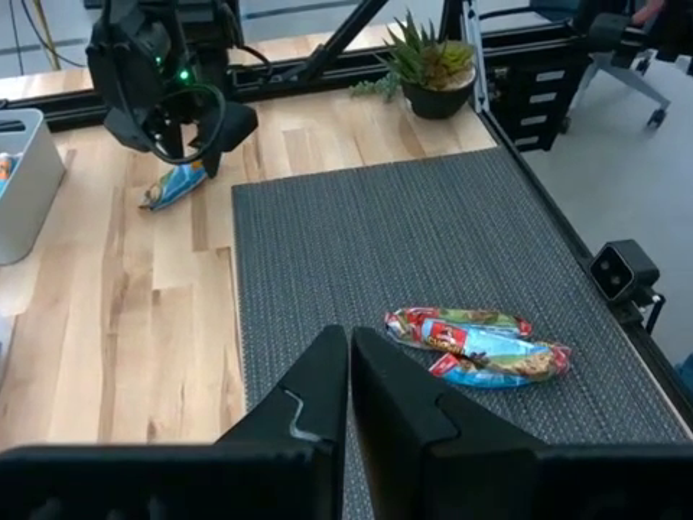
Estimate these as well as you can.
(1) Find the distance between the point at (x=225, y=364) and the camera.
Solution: 43 centimeters
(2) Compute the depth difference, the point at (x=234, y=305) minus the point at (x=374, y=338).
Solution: 38 centimeters
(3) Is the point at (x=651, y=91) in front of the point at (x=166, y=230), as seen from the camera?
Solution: Nope
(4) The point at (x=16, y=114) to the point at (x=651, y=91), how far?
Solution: 229 centimeters
